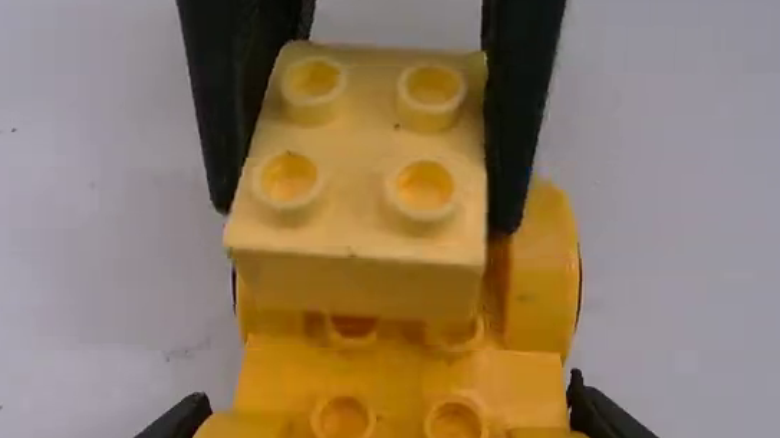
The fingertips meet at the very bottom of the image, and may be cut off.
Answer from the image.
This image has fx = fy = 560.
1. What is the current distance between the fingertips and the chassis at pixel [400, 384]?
1.3 centimeters
